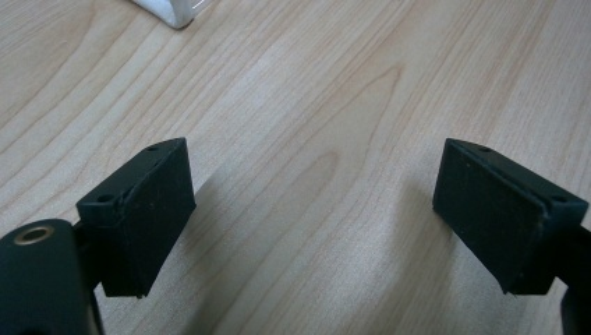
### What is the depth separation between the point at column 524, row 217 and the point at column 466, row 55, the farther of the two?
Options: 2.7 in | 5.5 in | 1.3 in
2.7 in

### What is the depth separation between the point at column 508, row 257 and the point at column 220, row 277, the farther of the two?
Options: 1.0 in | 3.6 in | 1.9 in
1.0 in

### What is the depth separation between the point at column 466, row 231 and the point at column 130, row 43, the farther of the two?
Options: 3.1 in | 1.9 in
1.9 in

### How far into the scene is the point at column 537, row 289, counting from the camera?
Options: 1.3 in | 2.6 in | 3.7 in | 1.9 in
2.6 in

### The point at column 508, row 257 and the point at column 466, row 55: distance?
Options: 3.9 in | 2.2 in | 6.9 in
3.9 in

